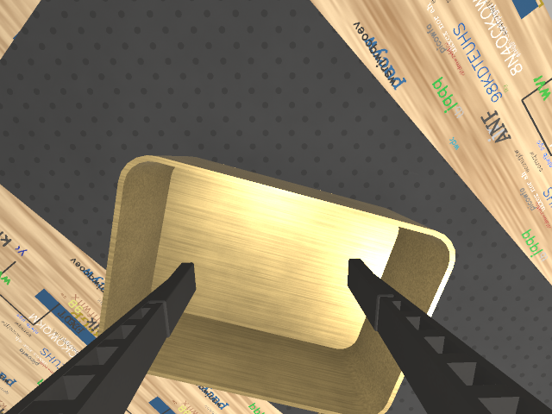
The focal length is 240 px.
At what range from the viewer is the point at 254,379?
0.173 meters

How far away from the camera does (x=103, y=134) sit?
190 millimetres

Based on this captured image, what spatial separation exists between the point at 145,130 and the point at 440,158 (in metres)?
0.239

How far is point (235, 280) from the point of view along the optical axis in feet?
0.695

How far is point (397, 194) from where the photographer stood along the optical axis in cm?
19.8

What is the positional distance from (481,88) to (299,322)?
0.800ft

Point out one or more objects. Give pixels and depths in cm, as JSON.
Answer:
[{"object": "bin", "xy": [267, 281], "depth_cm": 21.2}]

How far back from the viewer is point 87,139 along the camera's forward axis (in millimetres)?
191

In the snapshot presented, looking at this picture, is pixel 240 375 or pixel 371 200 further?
pixel 371 200

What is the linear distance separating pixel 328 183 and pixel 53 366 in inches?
12.68

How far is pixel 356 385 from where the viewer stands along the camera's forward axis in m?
0.188

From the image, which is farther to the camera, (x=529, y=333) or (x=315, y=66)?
(x=529, y=333)

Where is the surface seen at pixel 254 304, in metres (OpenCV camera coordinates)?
(-0.020, 0.090, 0.217)

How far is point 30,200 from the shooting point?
0.201 metres

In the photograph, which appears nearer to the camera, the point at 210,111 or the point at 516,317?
the point at 210,111

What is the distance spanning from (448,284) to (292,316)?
0.475 feet

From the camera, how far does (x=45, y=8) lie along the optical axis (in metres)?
0.173

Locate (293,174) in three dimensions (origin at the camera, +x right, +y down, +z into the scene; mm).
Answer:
(15, -27, 196)
